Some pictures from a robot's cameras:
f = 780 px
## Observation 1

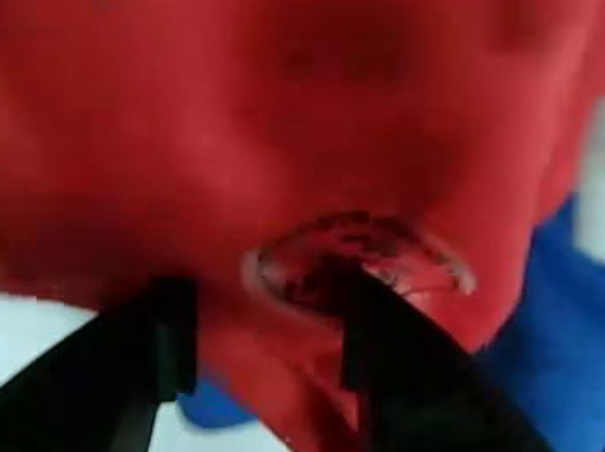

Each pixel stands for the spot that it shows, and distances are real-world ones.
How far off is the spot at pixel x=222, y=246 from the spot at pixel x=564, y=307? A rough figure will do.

Straight line: 2in.

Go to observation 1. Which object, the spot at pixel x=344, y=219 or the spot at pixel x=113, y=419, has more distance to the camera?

Farther: the spot at pixel x=344, y=219

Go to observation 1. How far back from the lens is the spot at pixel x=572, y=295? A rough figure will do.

I'd estimate 5in.

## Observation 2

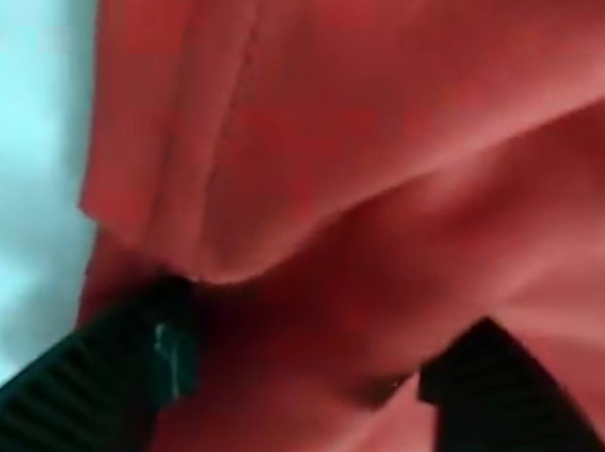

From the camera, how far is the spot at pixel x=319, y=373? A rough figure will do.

It's 5in away.

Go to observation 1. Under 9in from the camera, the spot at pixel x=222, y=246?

Yes.

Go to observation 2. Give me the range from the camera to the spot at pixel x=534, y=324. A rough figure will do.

Close to 5in.

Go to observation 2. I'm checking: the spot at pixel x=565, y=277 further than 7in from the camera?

No.

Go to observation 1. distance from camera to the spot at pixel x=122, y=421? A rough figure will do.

The camera is 4in from the spot at pixel x=122, y=421.

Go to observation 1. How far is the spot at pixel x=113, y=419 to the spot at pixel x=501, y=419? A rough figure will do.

They're about 2in apart.

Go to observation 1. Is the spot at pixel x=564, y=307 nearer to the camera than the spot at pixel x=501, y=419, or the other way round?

The nearer one is the spot at pixel x=501, y=419.

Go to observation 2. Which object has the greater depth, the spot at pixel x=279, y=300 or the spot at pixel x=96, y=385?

I think the spot at pixel x=279, y=300.

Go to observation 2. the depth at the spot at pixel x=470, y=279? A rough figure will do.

The depth is 4in.

